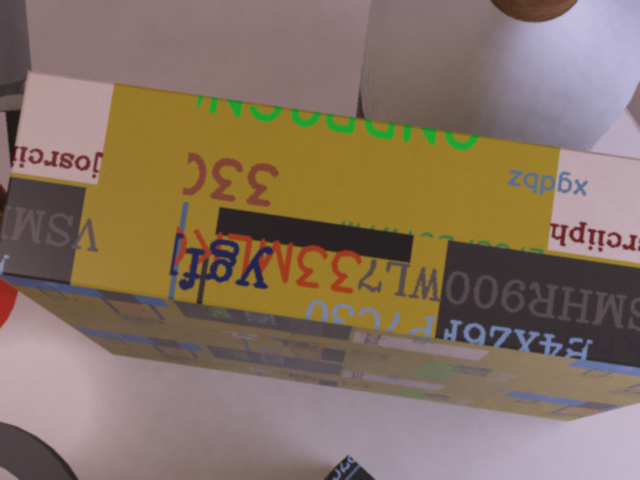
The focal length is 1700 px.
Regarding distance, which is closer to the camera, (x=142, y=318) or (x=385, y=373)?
(x=142, y=318)

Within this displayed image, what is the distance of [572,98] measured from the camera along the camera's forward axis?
50.7 centimetres

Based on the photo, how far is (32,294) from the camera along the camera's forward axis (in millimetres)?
512

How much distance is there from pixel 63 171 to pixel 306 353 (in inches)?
5.65

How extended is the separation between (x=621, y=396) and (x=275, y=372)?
18.4 cm

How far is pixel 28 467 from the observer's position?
0.720 metres

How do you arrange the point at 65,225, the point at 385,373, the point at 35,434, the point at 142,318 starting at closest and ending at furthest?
1. the point at 65,225
2. the point at 142,318
3. the point at 385,373
4. the point at 35,434

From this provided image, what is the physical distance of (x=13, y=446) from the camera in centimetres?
72.1

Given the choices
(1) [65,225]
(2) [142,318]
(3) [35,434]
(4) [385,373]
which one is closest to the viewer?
(1) [65,225]

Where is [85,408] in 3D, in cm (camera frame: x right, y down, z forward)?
(-10.3, 7.4, 74.8)

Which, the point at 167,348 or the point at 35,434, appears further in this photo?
the point at 35,434

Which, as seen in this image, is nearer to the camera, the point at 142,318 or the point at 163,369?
the point at 142,318

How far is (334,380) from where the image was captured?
0.704 metres

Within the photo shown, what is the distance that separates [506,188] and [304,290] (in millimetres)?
62

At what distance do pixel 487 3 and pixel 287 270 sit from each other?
0.305 feet

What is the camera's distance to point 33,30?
77.2cm

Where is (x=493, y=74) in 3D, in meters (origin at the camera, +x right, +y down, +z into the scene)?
(0.050, -0.048, 0.495)

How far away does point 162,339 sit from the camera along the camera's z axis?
2.024 ft

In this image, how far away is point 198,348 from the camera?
635 millimetres

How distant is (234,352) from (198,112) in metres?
0.174

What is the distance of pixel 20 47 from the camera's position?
1.867ft

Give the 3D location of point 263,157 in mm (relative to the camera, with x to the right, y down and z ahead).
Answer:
(-16, -23, 471)

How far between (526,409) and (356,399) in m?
0.081
